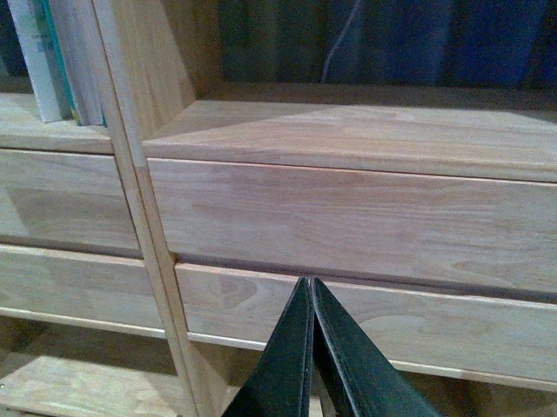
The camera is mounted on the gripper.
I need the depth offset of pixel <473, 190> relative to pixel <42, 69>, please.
Looks like -66 millimeters.
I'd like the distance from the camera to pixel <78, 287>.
517 millimeters from the camera.
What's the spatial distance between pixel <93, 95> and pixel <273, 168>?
It comes to 217 millimeters.
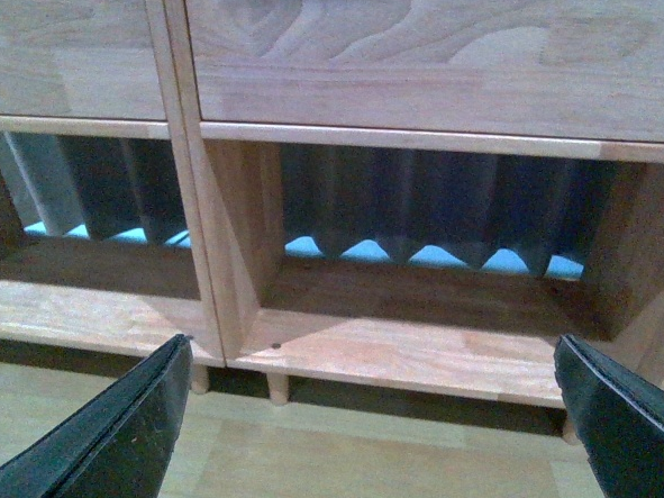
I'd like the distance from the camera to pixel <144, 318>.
744 millimeters from the camera.
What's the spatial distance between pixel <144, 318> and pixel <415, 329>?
It comes to 451 millimeters.
